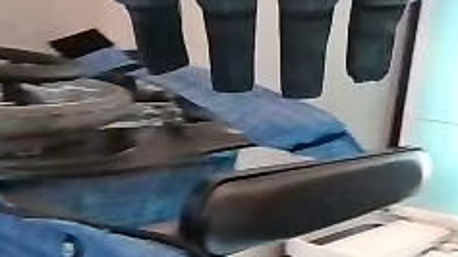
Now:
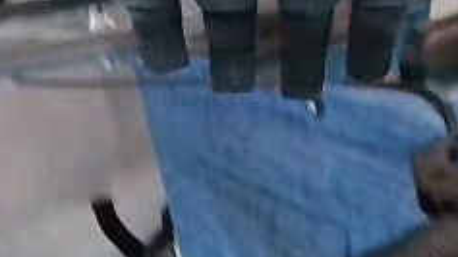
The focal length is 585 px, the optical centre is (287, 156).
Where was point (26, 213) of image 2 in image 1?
out of view
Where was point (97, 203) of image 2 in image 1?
out of view
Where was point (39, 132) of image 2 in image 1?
out of view
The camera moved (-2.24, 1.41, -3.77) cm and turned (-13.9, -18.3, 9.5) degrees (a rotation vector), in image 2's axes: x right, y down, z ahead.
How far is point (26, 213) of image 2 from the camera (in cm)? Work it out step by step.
Same point in image 1: out of view, so can't triangulate
Estimated depth ≈ 81.7 cm
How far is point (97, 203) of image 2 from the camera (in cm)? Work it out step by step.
Same point in image 1: out of view, so can't triangulate
Estimated depth ≈ 89.0 cm
